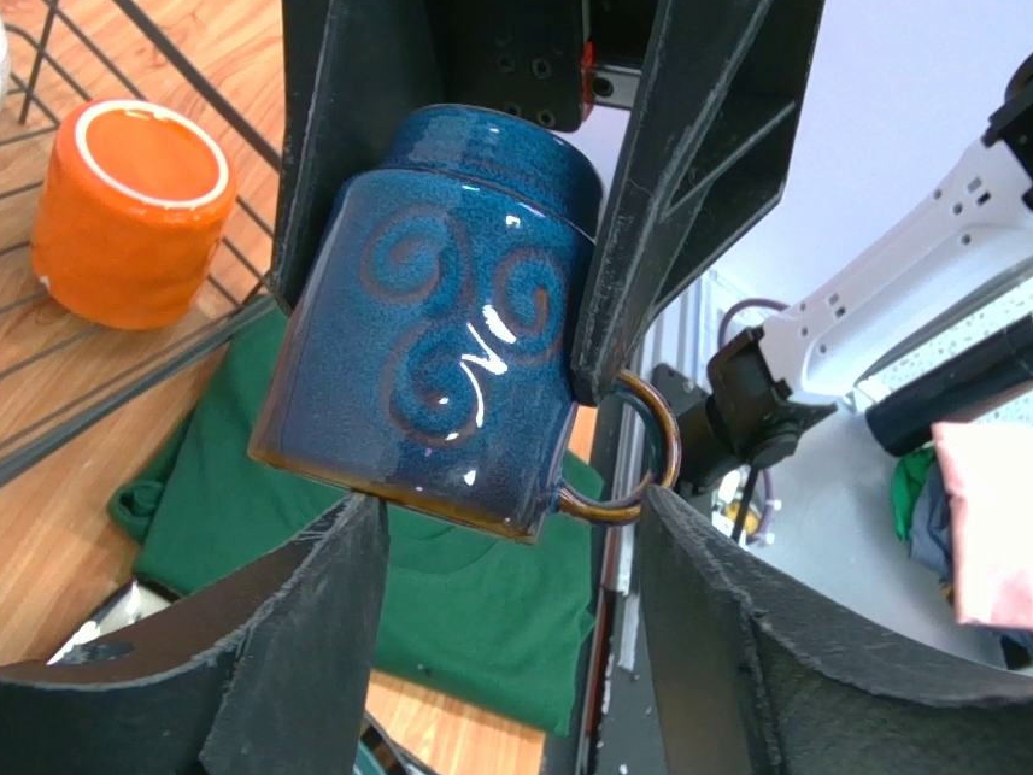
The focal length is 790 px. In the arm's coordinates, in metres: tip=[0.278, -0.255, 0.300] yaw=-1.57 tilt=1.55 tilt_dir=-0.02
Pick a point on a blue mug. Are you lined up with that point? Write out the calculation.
Blue mug: at (416, 414)
Spot straight below the gripper: (512, 507)
Gap right in the picture: about -0.025 m
Gap up in the picture: about 0.008 m
Picture right, in the arm's axes = (cos(yaw), sin(yaw)) = (cos(-1.57), sin(-1.57)) = (0.001, -1.000)
Picture up, in the arm's axes = (-sin(yaw), cos(yaw)) = (1.000, 0.001)
Move = gap right * picture right + gap up * picture up = -0.025 * (0.001, -1.000) + 0.008 * (1.000, 0.001) = (0.008, 0.025) m
Target = tip + move = (0.278, -0.255) + (0.008, 0.025) = (0.286, -0.230) m
Distance to move = sqrt(0.008^2 + 0.025^2) = 0.026 m
Lined up (within 0.02 m)? 0.026 >= 0.02, so no
